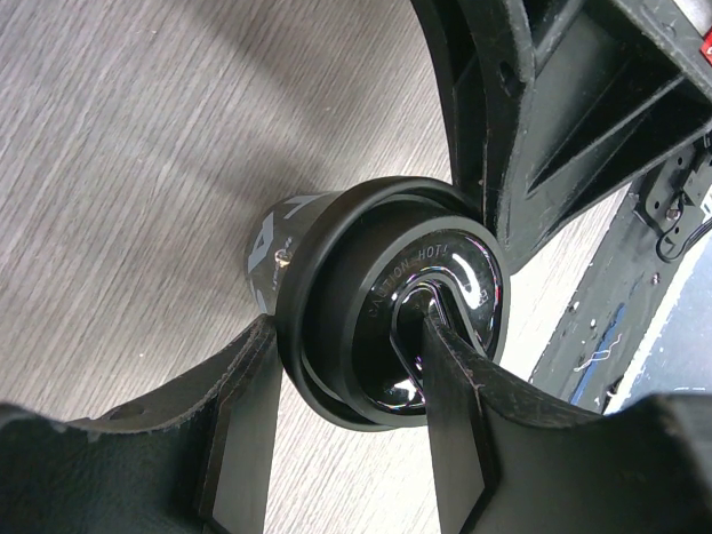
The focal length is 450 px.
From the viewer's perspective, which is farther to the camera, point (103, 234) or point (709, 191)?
point (709, 191)

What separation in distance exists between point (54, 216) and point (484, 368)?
172 millimetres

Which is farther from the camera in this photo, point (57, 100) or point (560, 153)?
point (57, 100)

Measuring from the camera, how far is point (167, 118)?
18.7cm

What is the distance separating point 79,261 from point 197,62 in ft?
0.315

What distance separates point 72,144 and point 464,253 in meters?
0.155

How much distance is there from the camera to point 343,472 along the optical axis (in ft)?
0.887

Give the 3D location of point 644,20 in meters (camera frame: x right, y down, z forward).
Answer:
(0.060, -0.052, 0.093)

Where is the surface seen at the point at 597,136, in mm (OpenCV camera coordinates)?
(67, -36, 123)

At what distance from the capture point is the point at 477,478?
2.96 inches

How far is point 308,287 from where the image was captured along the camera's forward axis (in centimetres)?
12.0

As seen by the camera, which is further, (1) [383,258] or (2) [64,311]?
(2) [64,311]

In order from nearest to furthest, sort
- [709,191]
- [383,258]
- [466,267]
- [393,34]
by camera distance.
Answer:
[383,258]
[466,267]
[393,34]
[709,191]

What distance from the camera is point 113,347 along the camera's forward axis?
197 mm

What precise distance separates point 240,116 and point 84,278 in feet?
0.314

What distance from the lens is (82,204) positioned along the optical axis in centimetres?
18.0

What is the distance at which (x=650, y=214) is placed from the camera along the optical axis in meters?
0.339

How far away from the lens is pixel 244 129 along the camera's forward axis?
0.202 m

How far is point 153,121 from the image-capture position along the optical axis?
0.186 metres

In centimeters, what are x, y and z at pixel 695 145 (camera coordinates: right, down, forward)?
(26.4, -9.4, 34.4)

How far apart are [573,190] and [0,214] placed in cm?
20.6

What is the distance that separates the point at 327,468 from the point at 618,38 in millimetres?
248

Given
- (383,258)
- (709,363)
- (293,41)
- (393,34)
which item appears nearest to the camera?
(383,258)
